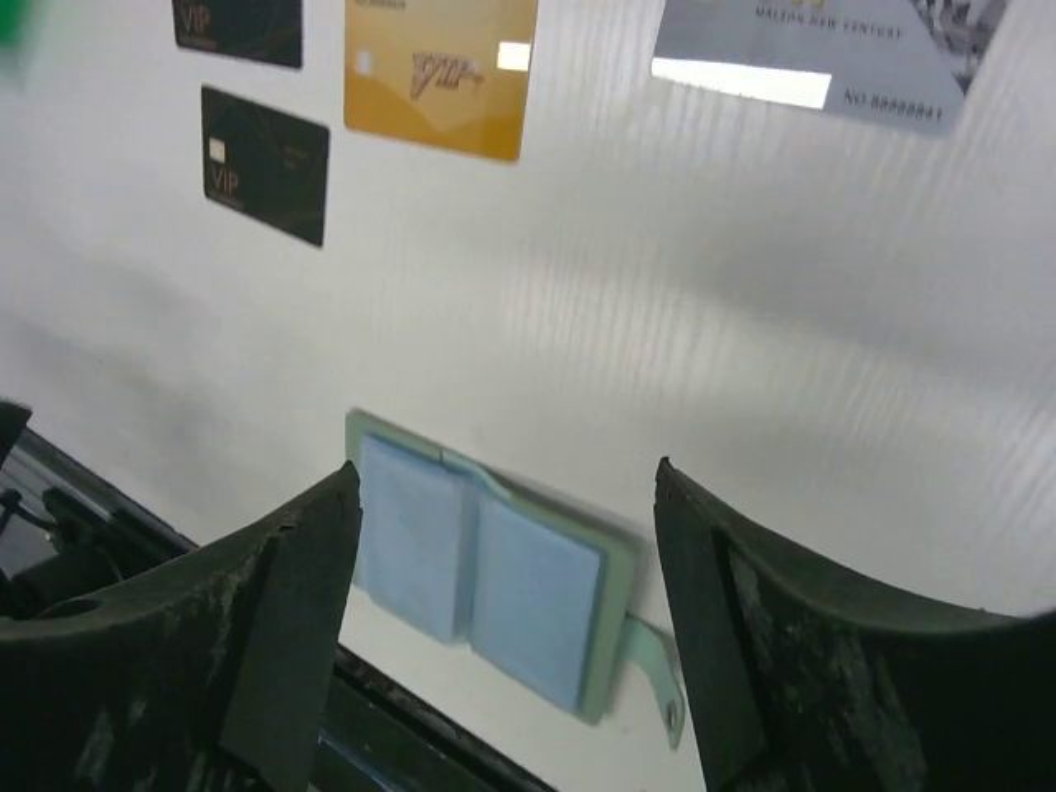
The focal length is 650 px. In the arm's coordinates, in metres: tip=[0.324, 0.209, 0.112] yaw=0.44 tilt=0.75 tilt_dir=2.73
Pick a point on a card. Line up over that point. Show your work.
Card: pixel (266, 157)
Where the gripper would land: (661, 375)
Error right in the picture ≈ -0.192 m
Error up in the picture ≈ 0.077 m
Picture right, in the arm's axes = (cos(yaw), sin(yaw)) = (cos(0.44), sin(0.44)) = (0.905, 0.426)
Picture up, in the arm's axes = (-sin(yaw), cos(yaw)) = (-0.426, 0.905)
Move = error right × picture right + error up × picture up = -0.192 × (0.905, 0.426) + 0.077 × (-0.426, 0.905) = (-0.207, -0.012) m
Goal = tip + move = (0.324, 0.209) + (-0.207, -0.012) = (0.117, 0.197) m
Length of the move = √((-0.207)² + (-0.012)²) = 0.207 m
Lined up before the move (within 0.02 m)? 0.207 ≥ 0.02, so no
